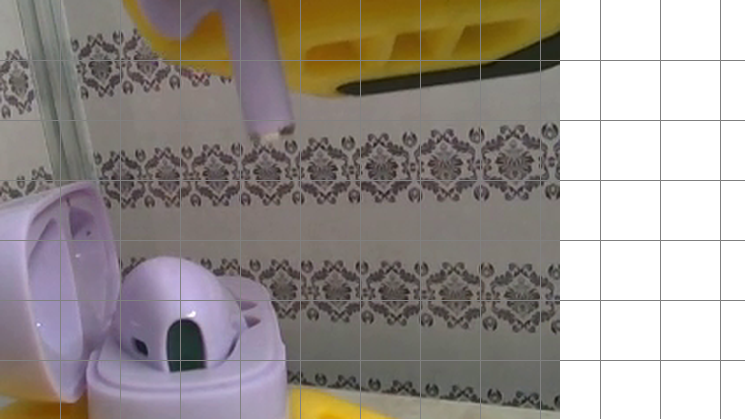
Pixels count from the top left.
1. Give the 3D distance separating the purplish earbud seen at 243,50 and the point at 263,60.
0.3 cm
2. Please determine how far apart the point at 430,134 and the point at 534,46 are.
56.2 cm
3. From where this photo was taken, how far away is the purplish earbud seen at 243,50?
8.7 cm
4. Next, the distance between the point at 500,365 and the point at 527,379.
2.6 cm
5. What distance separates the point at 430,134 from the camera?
66.3 cm
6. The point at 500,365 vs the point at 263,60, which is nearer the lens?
the point at 263,60
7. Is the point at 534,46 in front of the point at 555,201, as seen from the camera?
yes
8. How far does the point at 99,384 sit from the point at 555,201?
63.8 cm
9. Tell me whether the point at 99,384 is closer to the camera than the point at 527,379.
yes
